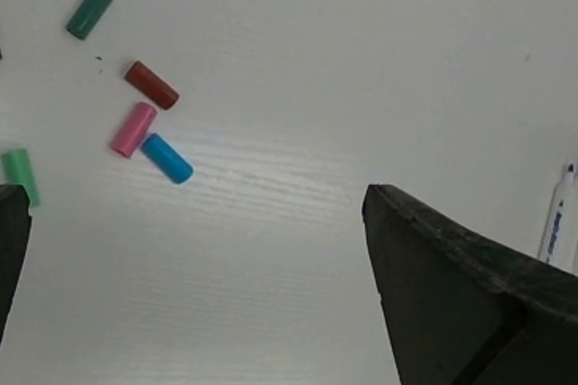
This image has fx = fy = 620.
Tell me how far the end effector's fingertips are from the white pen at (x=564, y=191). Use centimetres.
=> 40.9 cm.
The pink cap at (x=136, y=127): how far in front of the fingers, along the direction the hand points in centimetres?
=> 12.9 cm.
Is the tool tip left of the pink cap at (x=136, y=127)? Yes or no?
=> No.
